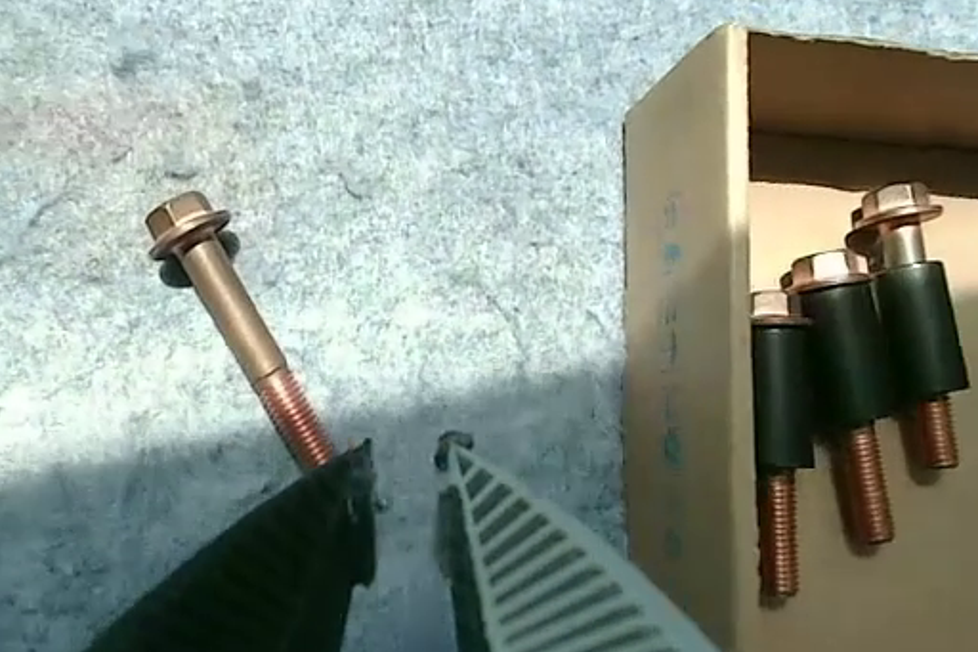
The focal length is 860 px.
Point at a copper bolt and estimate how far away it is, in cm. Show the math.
Position in the image: (233, 324)
Edge pixels: (174, 199), (282, 442)
Size in the image = sqrt((282 - 174)**2 + (442 - 199)**2) = 266 px
Actual size ~ 6.0 cm
Distance = focal length * actual size / size in the image = 860 * 6.0 / 266 = 19.4 cm
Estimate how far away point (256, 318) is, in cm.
19.9
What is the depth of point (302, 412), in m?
0.198
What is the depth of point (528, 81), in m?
0.234
